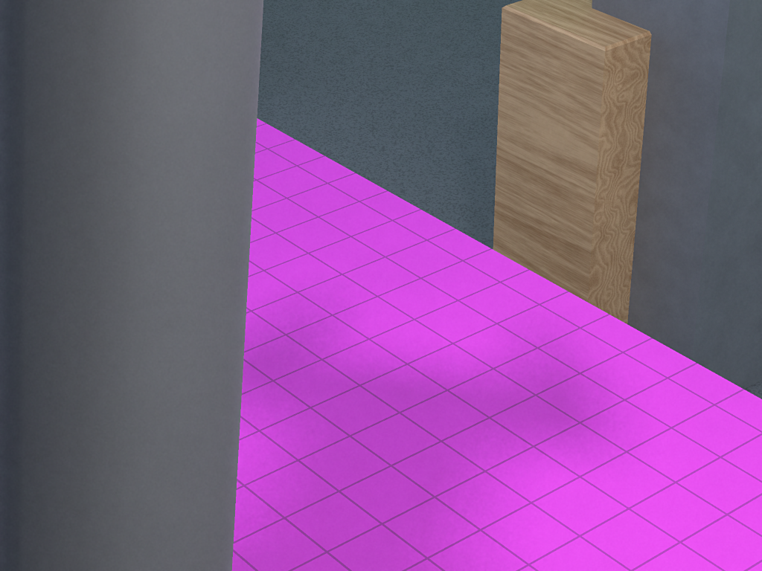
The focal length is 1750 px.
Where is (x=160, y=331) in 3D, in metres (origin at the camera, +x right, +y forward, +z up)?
(-0.050, 0.399, -0.010)

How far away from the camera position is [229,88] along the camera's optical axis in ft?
1.28

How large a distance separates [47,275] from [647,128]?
2.10 m

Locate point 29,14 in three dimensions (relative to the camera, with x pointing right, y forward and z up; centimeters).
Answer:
(-7.6, 37.8, 5.9)

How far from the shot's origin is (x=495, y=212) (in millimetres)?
2621

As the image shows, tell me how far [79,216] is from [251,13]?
59 millimetres

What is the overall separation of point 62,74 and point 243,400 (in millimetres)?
606

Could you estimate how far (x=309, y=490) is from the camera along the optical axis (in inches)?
35.56

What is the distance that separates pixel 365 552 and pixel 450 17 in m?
3.19

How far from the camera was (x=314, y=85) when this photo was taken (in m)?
3.63

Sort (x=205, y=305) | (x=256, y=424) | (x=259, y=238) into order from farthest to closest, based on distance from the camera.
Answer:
(x=259, y=238) > (x=256, y=424) > (x=205, y=305)

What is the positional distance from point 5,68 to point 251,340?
64.3 cm

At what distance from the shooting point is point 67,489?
411 mm

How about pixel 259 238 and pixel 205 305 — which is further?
pixel 259 238

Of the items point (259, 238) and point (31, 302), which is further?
point (259, 238)

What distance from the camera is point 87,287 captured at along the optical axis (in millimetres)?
393

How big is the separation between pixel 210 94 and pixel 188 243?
0.03 m

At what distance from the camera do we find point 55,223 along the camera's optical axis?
391 millimetres

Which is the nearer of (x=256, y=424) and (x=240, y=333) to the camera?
(x=240, y=333)

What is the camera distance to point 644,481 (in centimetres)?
91.0

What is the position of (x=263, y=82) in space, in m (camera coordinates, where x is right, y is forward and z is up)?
(-0.244, 3.644, 0.422)

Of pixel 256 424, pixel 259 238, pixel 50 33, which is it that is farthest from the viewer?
pixel 259 238

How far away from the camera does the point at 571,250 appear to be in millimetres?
2513
